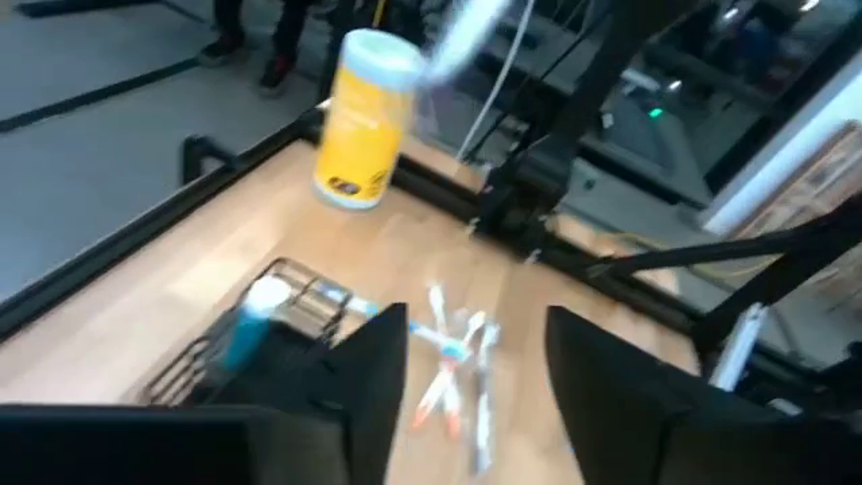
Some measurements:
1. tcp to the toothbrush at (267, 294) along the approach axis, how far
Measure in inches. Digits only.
7
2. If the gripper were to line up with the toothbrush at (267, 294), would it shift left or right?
left
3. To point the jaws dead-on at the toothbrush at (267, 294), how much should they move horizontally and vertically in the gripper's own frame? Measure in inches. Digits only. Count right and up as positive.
[-5, -3]
